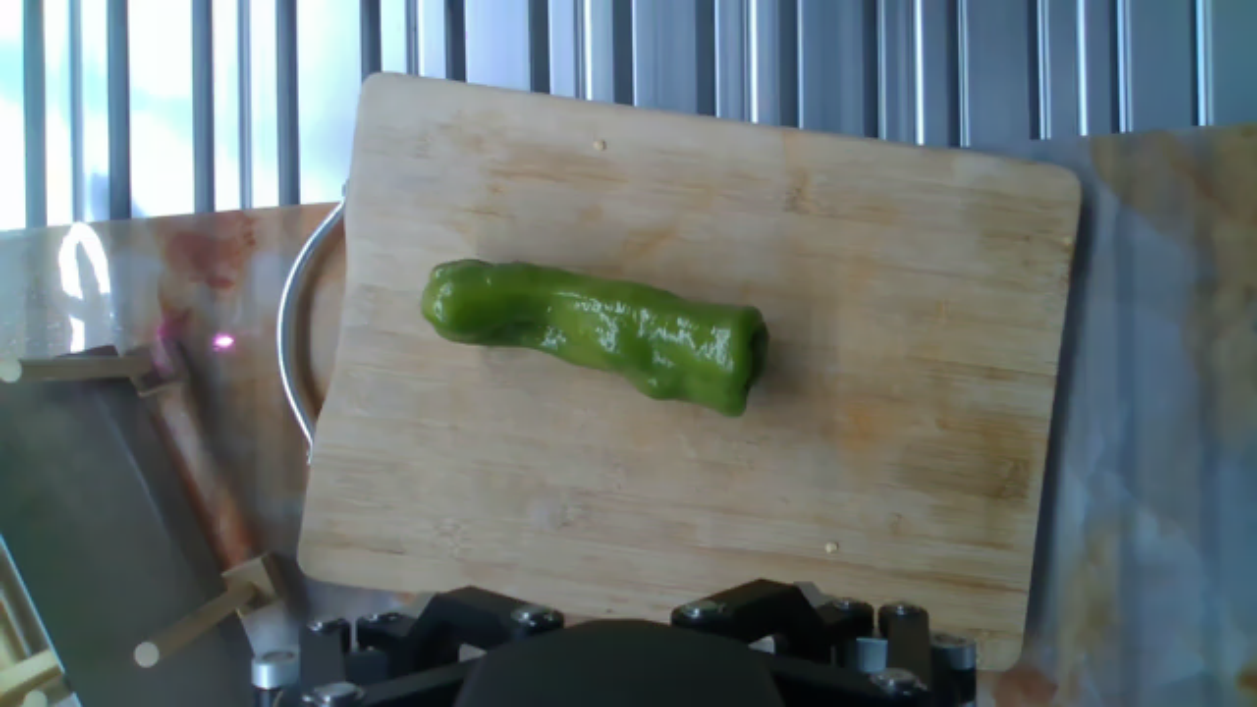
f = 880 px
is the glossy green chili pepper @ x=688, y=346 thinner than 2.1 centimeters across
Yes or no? no
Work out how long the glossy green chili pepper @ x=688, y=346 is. 14.5 centimeters
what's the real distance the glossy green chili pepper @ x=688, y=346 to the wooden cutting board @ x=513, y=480 10.9 centimeters
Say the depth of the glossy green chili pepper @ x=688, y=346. 36.3 centimeters
